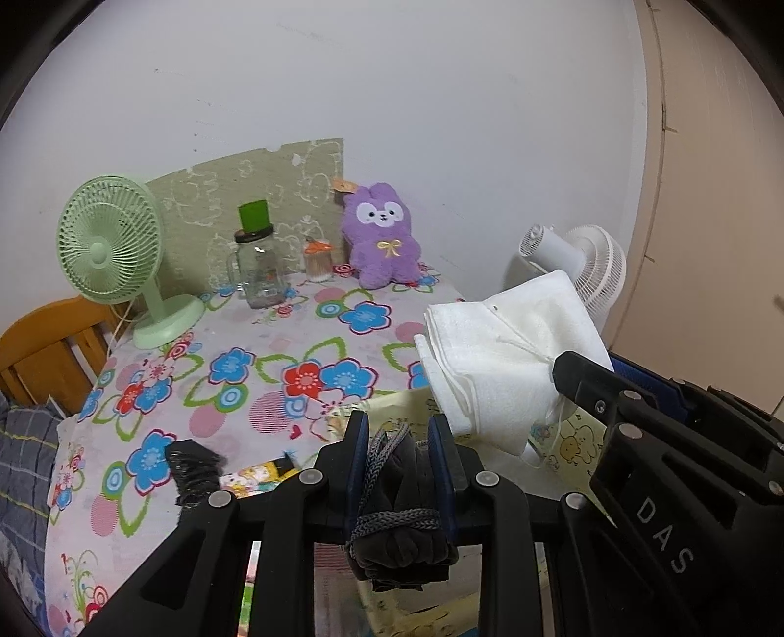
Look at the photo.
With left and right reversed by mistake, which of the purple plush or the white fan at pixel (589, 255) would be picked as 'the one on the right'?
the purple plush
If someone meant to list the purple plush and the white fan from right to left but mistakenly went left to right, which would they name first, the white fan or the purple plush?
the purple plush
